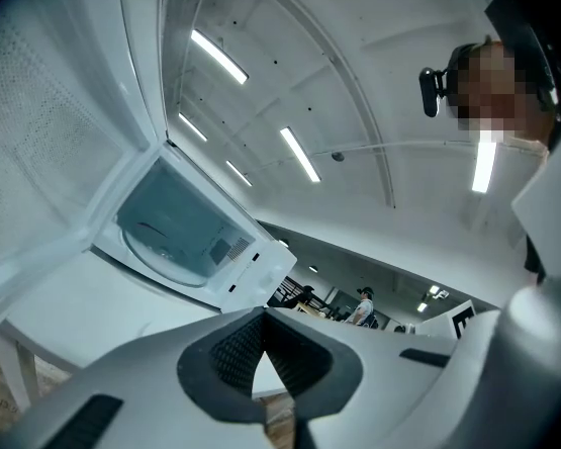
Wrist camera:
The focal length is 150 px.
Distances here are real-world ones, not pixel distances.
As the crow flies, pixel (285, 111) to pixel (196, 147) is 3.6 meters.
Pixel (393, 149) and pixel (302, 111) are 1.8 meters apart.
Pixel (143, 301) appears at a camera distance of 0.2 meters.
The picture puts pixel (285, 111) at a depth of 2.8 meters.
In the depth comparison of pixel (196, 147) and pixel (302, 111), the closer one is pixel (302, 111).
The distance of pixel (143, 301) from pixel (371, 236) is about 3.4 meters.
